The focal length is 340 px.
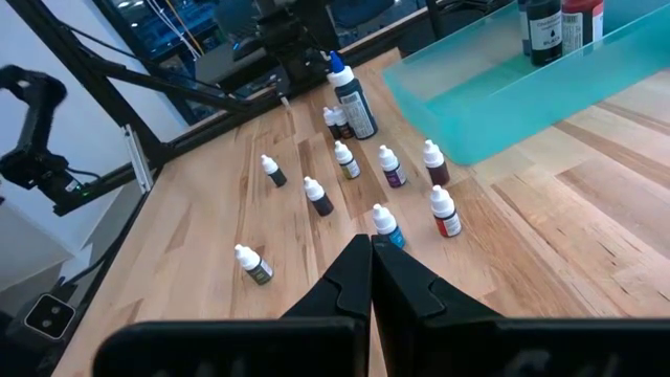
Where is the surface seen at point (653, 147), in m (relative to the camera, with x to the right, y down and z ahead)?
(0.252, -0.034, 0.270)

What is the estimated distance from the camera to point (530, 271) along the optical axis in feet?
0.778

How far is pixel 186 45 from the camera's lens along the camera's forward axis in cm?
335.5

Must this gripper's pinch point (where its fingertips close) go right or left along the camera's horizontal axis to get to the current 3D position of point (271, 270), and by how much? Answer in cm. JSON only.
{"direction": "left", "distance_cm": 8.0}

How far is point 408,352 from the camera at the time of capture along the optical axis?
65 millimetres

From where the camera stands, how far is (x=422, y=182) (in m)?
0.353

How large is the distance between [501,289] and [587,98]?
0.727 ft

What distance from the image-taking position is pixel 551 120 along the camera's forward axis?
33.0 cm

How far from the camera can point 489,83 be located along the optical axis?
44.7 cm

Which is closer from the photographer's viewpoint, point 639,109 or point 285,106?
point 639,109

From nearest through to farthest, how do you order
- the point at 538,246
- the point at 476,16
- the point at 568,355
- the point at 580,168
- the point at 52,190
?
the point at 568,355 < the point at 538,246 < the point at 580,168 < the point at 476,16 < the point at 52,190

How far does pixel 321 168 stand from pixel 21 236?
2.235m

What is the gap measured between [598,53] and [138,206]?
2.326 ft

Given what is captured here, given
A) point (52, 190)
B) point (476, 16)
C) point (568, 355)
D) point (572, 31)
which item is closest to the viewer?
point (568, 355)

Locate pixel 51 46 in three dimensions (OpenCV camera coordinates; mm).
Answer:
(-502, -249, 584)

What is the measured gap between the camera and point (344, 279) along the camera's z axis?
0.072 m

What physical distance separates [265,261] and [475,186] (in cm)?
22.6

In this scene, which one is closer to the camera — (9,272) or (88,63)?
(88,63)

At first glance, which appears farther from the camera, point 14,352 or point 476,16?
point 476,16

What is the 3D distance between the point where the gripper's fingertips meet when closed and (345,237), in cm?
23.2

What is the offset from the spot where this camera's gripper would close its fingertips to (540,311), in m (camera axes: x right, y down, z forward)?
(0.117, 0.060, 0.106)

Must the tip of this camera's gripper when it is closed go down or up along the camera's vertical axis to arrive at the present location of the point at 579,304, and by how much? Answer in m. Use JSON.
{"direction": "down", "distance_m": 0.053}

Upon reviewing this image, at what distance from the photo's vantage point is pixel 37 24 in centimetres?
56.2

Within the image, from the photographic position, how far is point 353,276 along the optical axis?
0.073 m

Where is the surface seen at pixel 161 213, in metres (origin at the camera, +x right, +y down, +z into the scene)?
(-0.302, 0.040, 0.570)

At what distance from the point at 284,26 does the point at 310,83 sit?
0.403ft

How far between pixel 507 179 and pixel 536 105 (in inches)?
2.96
